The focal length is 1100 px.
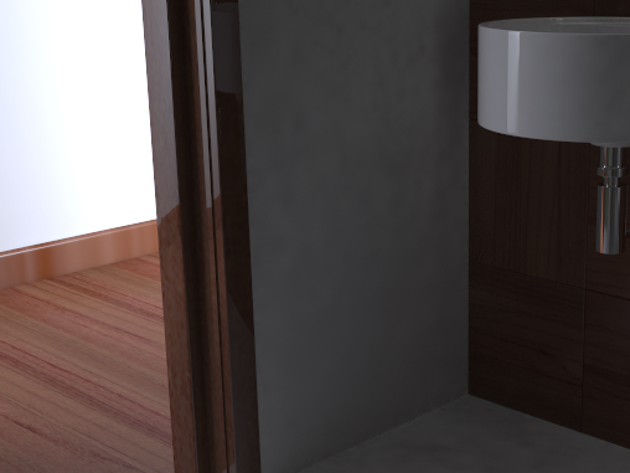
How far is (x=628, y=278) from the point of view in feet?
6.93

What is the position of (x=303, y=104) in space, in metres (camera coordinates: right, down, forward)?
(-0.02, -0.24, 2.02)

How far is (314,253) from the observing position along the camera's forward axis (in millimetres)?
2105

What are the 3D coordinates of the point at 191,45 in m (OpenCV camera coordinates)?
(-0.21, -0.32, 1.90)

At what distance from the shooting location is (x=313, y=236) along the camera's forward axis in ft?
6.88

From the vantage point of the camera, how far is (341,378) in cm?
221

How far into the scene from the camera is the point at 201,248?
78.7 inches

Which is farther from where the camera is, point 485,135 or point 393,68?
point 485,135

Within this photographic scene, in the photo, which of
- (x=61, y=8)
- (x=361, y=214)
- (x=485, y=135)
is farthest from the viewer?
(x=61, y=8)

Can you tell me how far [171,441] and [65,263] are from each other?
1.35 metres

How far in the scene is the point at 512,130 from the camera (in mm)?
1739

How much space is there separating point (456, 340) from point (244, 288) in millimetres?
641

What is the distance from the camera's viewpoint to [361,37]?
209cm

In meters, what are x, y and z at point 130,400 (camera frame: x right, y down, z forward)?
(-0.41, 0.37, 2.55)

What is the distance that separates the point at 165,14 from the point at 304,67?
27cm

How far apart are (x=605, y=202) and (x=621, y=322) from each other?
0.35 m

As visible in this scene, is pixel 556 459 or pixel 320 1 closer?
pixel 320 1

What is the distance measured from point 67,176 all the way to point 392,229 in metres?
1.60

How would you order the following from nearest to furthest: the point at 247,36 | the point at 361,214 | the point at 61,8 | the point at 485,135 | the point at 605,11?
1. the point at 247,36
2. the point at 605,11
3. the point at 361,214
4. the point at 485,135
5. the point at 61,8

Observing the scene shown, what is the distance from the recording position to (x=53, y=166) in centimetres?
350

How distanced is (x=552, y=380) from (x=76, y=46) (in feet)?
6.30

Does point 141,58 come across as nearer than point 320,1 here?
No

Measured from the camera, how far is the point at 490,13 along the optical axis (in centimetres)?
224
